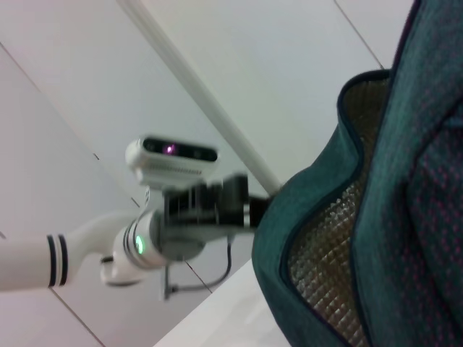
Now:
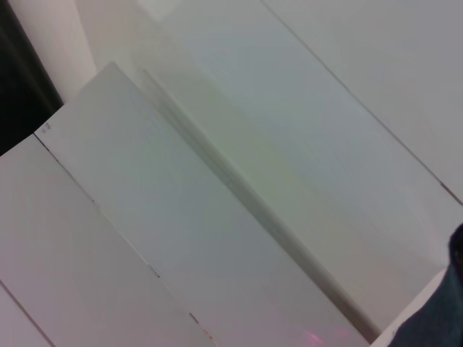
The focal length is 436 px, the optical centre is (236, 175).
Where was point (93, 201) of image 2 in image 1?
[26, 74]
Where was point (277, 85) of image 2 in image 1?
out of view
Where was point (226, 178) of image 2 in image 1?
[171, 62]
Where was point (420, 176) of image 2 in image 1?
[360, 54]
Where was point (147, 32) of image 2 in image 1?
out of view
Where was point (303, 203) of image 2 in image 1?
[247, 88]
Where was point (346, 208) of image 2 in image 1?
[287, 92]
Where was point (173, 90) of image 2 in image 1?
out of view
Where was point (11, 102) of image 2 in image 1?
out of view
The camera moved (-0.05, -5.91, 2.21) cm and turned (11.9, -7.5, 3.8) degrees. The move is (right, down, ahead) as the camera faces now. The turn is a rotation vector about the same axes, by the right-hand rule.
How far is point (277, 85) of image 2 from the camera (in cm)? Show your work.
Match in image 1: out of view, so can't triangulate
Depth: about 75.7 cm
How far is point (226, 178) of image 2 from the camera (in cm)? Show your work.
Match in image 1: (171, 62)
Lens distortion: small
Without the rotation = (171, 62) rotated by (-11.9, 7.5, -3.8) degrees = (226, 158)
Disparity in y = 158 - 178 = -20 px
Pixels from centre = 158 - 175 = -17 px
Depth = (focal length * move down - pixels from centre * move ahead) / disparity = (436 * (-5.91) - (-17) * 2.21) / (-20) = (-2576.76 - (-37.57)) / (-20) = -2539.19 / (-20) = 127.0 cm
